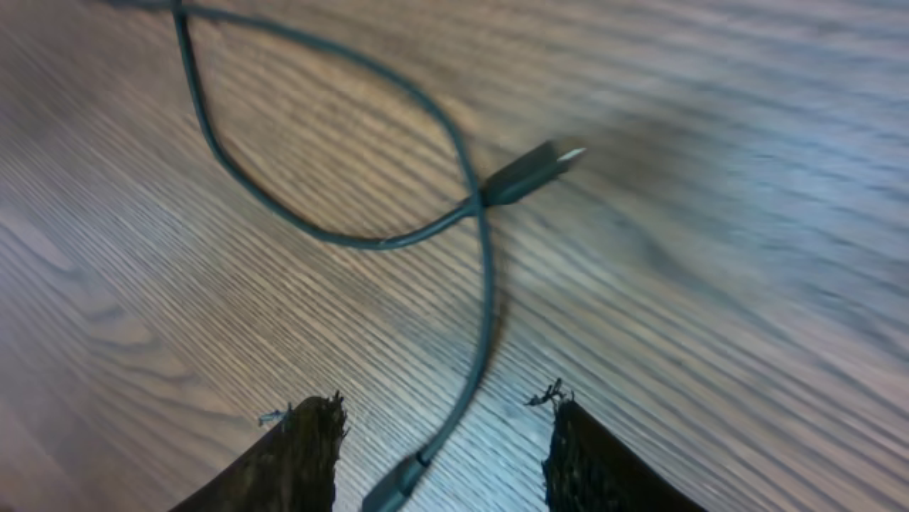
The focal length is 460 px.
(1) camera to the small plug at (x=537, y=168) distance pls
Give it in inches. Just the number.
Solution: 5.7
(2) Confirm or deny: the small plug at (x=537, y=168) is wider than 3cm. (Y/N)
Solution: N
